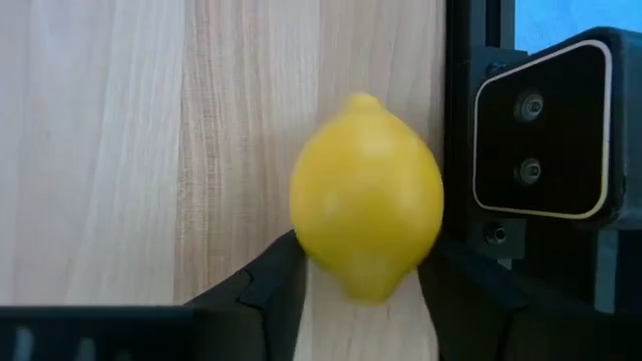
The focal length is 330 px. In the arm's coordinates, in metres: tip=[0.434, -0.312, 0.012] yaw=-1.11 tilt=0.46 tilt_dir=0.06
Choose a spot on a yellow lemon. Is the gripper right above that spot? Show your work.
Yellow lemon: at (367, 205)
Where the gripper would land: (354, 240)
Offset right in the picture ≈ -0.003 m
Offset up in the picture ≈ 0.012 m
Picture right, in the arm's axes = (cos(yaw), sin(yaw)) = (cos(-1.11), sin(-1.11)) = (0.445, -0.896)
Picture up, in the arm's axes = (-sin(yaw), cos(yaw)) = (0.896, 0.445)
Move = offset right × picture right + offset up × picture up = -0.003 × (0.445, -0.896) + 0.012 × (0.896, 0.445) = (0.009, 0.008) m
Goal = tip + move = (0.434, -0.312) + (0.009, 0.008) = (0.443, -0.304) m
Length of the move = √(0.009² + 0.008²) = 0.012 m
Lined up (within 0.02 m)? 0.012 < 0.02, so yes
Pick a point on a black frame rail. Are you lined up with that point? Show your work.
Black frame rail: at (471, 120)
Where the gripper would land: (354, 240)
Offset right in the picture ≈ 0.041 m
Offset up in the picture ≈ 0.041 m
Picture right, in the arm's axes = (cos(yaw), sin(yaw)) = (cos(-1.11), sin(-1.11)) = (0.445, -0.896)
Picture up, in the arm's axes = (-sin(yaw), cos(yaw)) = (0.896, 0.445)
Move = offset right × picture right + offset up × picture up = 0.041 × (0.445, -0.896) + 0.041 × (0.896, 0.445) = (0.055, -0.018) m
Goal = tip + move = (0.434, -0.312) + (0.055, -0.018) = (0.489, -0.330) m
Length of the move = √(0.055² + (-0.018)²) = 0.058 m
Lined up (within 0.02 m)? 0.058 ≥ 0.02, so no
